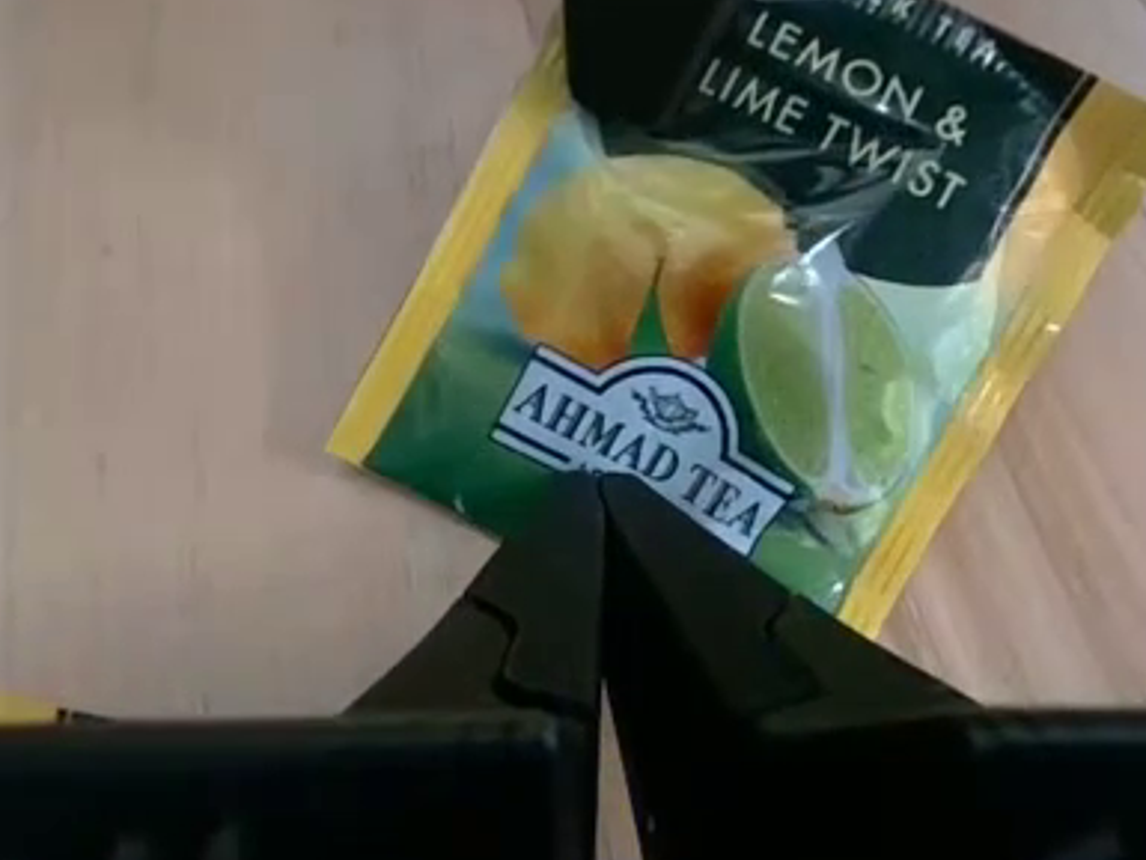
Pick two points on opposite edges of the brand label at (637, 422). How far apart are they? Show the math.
Physical size: about 3.4 cm
Edges: (522, 371), (790, 492)
Apparent size = sqrt((790 - 522)^2 + (492 - 371)^2) = 294 px
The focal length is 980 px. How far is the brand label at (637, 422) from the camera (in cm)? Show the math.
Distance = focal length * physical size / apparent size = 980 * 3.4 / 294 = 11.3 cm
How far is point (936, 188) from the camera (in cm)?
10.8
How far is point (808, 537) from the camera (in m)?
0.11
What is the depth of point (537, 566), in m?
0.08
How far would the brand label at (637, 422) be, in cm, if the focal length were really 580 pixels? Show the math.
Distance = focal length * physical size / apparent size = 580 * 3.4 / 294 = 6.7 cm
